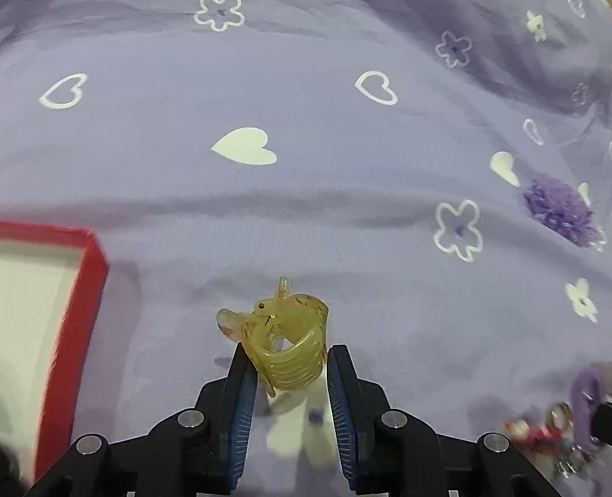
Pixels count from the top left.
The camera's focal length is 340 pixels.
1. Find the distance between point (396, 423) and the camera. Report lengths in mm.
~73 mm.
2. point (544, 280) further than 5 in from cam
Yes.
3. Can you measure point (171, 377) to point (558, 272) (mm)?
~276 mm.
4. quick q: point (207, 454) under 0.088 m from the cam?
Yes.
